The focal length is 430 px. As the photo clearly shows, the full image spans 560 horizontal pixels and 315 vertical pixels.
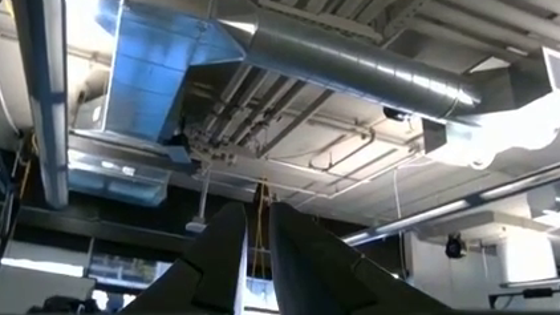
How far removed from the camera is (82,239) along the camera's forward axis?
4522mm

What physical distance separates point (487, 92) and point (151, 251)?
3.687m

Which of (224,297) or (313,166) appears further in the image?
(313,166)

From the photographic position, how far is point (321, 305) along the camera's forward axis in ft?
0.241

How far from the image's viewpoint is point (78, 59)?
2945mm

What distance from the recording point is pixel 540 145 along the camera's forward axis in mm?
2965

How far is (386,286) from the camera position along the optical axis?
0.068m

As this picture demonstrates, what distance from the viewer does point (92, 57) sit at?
2.938m

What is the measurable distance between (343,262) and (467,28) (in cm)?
281.6

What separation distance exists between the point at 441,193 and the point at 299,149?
1.573 metres

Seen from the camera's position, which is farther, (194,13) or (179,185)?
(179,185)

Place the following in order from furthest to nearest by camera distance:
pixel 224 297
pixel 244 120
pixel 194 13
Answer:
pixel 244 120
pixel 194 13
pixel 224 297

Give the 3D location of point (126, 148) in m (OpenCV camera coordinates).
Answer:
(-1.468, -0.090, 3.952)

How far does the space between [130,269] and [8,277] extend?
122.3 cm

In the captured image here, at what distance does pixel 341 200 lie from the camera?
489.8 centimetres

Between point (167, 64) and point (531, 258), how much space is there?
15.051ft

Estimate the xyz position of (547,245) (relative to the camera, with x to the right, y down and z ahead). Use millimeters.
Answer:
(2913, 962, 5103)

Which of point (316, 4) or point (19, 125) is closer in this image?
point (316, 4)

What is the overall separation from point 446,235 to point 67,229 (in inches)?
168.74

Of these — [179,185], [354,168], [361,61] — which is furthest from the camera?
[179,185]

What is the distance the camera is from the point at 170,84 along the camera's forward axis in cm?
257.8

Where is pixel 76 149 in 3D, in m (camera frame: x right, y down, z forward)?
(-1.959, -0.077, 3.908)

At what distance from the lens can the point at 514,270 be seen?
16.421 ft
